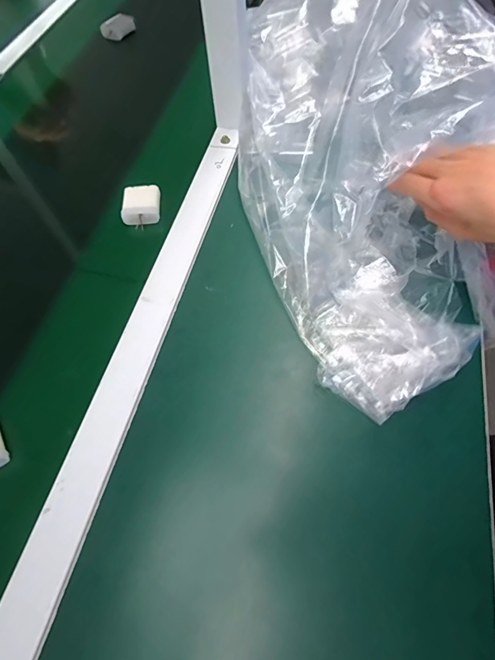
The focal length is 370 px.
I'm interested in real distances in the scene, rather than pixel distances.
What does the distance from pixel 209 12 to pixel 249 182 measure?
0.184 metres

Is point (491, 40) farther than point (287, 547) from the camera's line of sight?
No

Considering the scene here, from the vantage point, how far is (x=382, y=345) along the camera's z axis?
340 mm

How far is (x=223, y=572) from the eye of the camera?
19.76 inches

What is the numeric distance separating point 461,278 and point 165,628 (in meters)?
0.468

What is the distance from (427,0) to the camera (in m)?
0.488

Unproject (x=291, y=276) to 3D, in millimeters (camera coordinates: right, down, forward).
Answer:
(46, -56, 391)

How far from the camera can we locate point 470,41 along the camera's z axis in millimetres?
450

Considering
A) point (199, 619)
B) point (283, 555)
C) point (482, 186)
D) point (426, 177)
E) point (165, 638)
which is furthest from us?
point (283, 555)

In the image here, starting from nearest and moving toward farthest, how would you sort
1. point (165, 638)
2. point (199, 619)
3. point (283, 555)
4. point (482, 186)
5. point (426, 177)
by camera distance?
point (482, 186) < point (426, 177) < point (165, 638) < point (199, 619) < point (283, 555)

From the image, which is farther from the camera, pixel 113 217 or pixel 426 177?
pixel 113 217

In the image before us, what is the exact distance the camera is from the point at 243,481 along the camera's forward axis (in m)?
0.607

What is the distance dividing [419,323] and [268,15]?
0.458 m

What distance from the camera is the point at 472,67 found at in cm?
44.2

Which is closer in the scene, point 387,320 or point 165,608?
point 387,320

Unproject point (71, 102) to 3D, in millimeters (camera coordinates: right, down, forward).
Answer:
(-452, -587, 960)

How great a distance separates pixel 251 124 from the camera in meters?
0.432

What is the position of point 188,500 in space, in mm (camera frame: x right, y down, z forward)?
(-85, 247, 538)

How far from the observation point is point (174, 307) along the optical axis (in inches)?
15.06

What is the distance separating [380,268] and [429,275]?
0.047m

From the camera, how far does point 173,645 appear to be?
391mm

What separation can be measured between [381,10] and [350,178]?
207mm

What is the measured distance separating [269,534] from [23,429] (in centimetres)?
40.3
